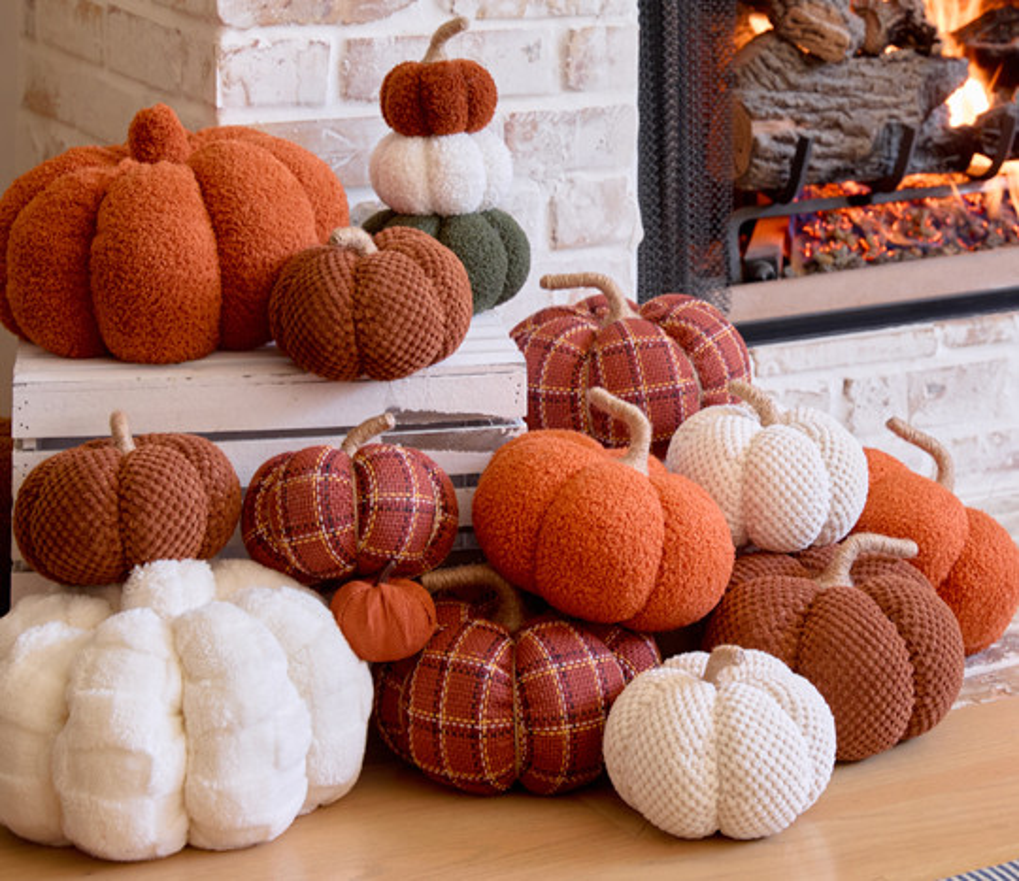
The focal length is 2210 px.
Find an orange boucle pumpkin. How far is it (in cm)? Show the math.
Position in the image: (602, 527)
Edges: (484, 472), (725, 583)
Size in the image = sqrt((725 - 484)^2 + (583 - 472)^2) = 265 px
Actual size ≈ 21.5 cm
Depth = focal length * actual size / size in the image = 2210 * 21.5 / 265 = 179.3 cm
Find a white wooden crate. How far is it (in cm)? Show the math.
Position in the image: (272, 412)
Edges: (12, 419), (525, 404)
Size in the image = sqrt((525 - 12)^2 + (419 - 404)^2) = 513 px
Actual size ≈ 43.5 cm
Depth = focal length * actual size / size in the image = 2210 * 43.5 / 513 = 187.4 cm
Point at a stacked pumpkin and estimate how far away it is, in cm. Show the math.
Position in the image: (450, 168)
Edges: (434, 33), (491, 308)
Size in the image = sqrt((491 - 434)^2 + (308 - 33)^2) = 281 px
Actual size ≈ 25.8 cm
Depth = focal length * actual size / size in the image = 2210 * 25.8 / 281 = 202.9 cm
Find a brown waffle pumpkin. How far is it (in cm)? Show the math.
Position in the image: (851, 636)
Edges: (736, 565), (953, 700)
Size in the image = sqrt((953 - 736)^2 + (700 - 565)^2) = 256 px
Actual size ≈ 21.2 cm
Depth = focal length * actual size / size in the image = 2210 * 21.2 / 256 = 183.0 cm
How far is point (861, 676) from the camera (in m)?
1.796
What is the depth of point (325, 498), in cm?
175.4
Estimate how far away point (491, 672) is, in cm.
176.5
